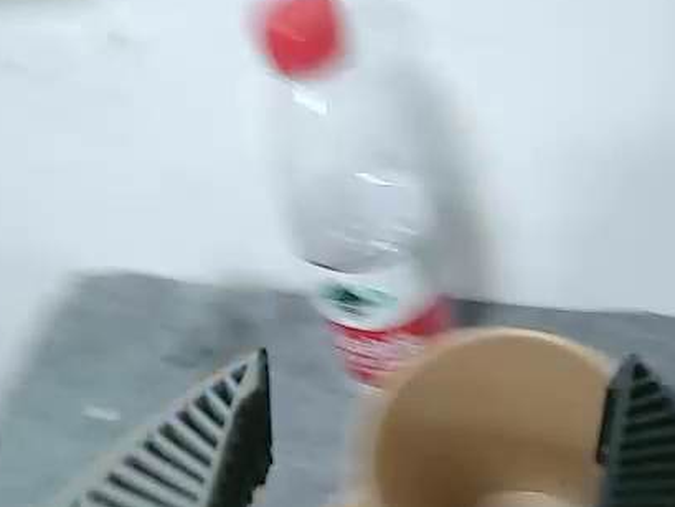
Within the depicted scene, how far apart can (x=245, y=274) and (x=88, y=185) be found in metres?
0.099

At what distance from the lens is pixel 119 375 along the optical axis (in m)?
0.376

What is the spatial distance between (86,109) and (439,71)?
181 mm

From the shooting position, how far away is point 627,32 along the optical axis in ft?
0.893

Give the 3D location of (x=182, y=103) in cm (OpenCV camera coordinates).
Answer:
(-7.4, -7.1, 35.3)

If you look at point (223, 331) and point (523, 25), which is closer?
point (523, 25)

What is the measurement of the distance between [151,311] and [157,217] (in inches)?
2.10

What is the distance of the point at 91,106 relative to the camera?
1.210 feet

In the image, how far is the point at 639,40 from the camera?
0.898 feet

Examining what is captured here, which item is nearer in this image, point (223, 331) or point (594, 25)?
point (594, 25)

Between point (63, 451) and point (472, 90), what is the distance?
247 mm

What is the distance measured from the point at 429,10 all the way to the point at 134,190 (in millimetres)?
196

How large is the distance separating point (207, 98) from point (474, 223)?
0.139m

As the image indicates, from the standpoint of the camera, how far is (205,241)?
0.419 m

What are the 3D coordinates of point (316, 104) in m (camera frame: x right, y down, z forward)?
(-0.007, -0.050, 0.252)

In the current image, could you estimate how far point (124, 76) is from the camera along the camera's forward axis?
0.351 m

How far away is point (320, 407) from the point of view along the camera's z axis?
1.167 ft

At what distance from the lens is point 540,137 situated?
0.313 m

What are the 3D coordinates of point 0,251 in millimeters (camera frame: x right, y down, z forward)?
(-214, -1, 475)

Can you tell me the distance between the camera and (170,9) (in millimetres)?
317

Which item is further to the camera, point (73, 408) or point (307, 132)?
point (73, 408)
